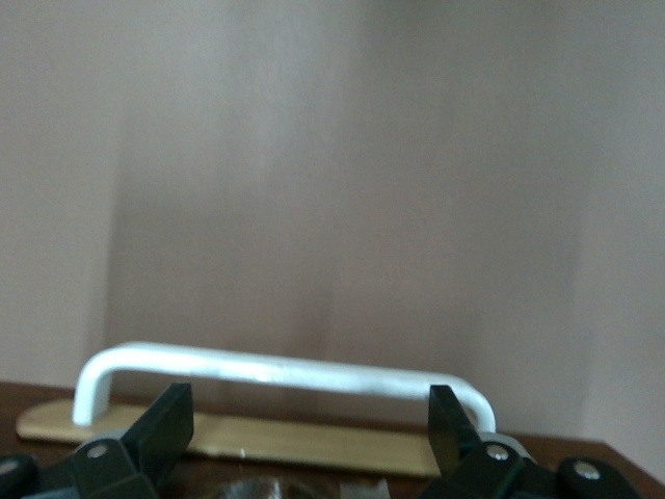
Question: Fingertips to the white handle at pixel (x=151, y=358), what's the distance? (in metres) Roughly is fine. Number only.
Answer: 0.07

